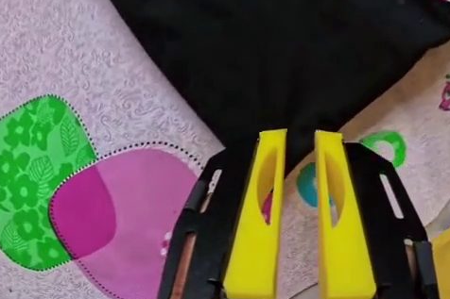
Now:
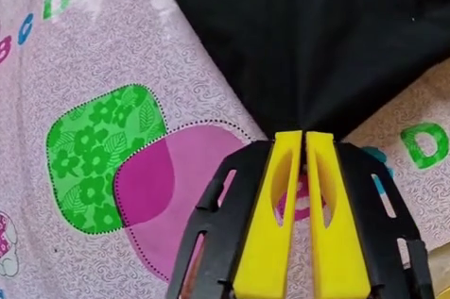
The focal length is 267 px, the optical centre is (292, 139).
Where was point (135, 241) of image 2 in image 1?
[88, 272]
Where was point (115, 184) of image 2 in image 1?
[51, 216]
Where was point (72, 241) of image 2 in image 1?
[24, 280]
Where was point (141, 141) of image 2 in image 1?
[69, 166]
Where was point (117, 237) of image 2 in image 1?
[68, 269]
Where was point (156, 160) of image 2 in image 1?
[90, 189]
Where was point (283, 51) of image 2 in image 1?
[231, 49]
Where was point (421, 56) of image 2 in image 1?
[390, 58]
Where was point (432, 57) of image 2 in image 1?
[401, 59]
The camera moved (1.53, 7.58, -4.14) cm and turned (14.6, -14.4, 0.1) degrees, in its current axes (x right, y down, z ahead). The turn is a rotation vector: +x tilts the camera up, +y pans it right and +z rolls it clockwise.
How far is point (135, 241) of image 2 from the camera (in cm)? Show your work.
Match in image 1: (88, 272)
Lens distortion: too large to triangulate
Depth by eye ≈ 24.5 cm
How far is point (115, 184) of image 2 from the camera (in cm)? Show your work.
Match in image 1: (51, 216)
Lens distortion: too large to triangulate
Depth by eye ≈ 25.0 cm
